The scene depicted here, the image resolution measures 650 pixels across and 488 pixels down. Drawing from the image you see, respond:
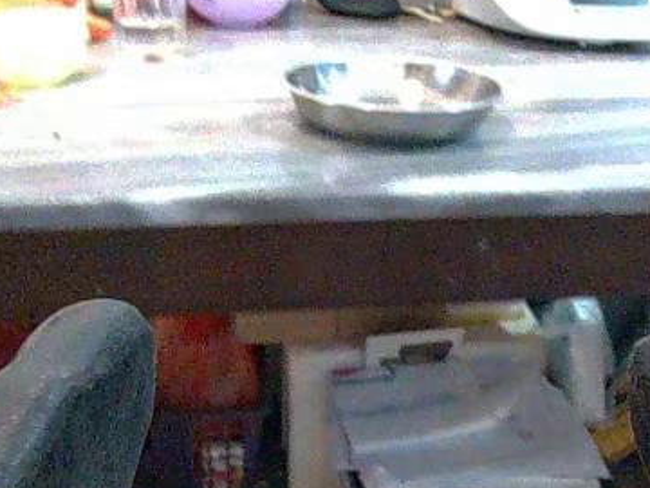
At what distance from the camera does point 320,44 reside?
2.595 feet

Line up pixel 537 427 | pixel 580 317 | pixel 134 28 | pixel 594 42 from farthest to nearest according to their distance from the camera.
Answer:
pixel 580 317 → pixel 537 427 → pixel 594 42 → pixel 134 28

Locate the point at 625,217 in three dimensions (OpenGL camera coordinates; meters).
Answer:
(0.183, 0.016, -0.444)

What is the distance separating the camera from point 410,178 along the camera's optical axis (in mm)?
435

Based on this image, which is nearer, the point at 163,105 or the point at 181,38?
the point at 163,105

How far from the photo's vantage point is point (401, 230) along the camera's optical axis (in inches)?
17.02

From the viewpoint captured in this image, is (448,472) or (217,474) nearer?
(448,472)

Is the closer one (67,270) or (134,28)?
(67,270)

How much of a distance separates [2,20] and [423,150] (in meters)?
0.354

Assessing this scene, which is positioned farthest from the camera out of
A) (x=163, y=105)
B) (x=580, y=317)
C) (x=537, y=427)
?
(x=580, y=317)

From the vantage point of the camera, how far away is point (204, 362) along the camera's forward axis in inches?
40.80

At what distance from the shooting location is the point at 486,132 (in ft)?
1.698

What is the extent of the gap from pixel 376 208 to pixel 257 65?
1.036 ft

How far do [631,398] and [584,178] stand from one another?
14.53 inches

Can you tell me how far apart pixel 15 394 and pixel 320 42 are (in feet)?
2.507

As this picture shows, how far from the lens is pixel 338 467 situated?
0.856 meters

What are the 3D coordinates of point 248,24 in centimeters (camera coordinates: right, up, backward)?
(-8.6, 24.6, -85.4)

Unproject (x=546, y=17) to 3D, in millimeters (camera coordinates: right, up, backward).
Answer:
(233, 237, -784)

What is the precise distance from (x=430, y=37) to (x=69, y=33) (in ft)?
1.348

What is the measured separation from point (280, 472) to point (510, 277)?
2.516 feet

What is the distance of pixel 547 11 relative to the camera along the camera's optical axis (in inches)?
30.93

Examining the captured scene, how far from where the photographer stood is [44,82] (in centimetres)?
58.7

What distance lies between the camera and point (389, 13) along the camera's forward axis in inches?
36.83
